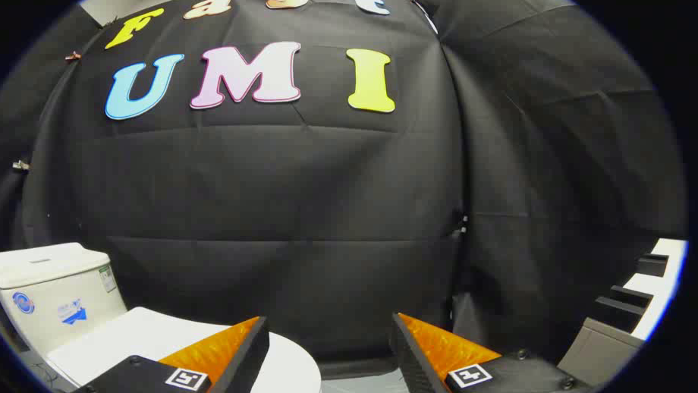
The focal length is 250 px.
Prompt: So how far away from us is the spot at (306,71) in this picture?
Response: Maybe 28.8 in.

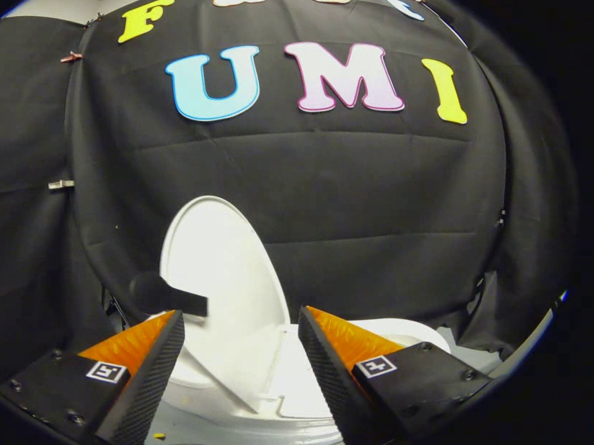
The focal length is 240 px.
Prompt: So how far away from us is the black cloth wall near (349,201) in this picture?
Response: Maybe 29.7 in.

